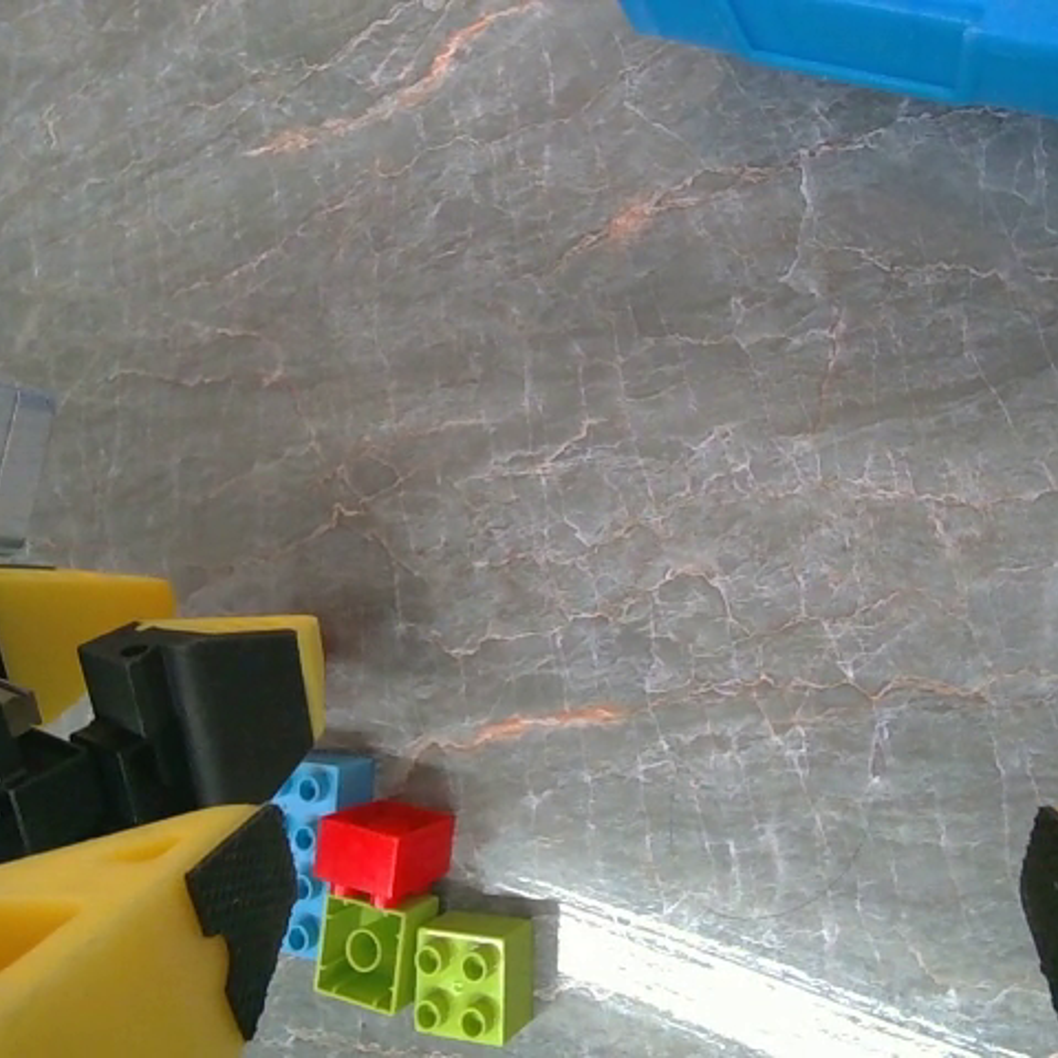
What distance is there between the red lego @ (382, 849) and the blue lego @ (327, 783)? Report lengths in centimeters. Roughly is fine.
4 cm
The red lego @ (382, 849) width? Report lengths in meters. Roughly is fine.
0.04 m
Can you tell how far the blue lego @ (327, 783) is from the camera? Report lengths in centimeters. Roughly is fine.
29 cm
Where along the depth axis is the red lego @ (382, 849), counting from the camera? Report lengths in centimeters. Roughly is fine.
27 cm
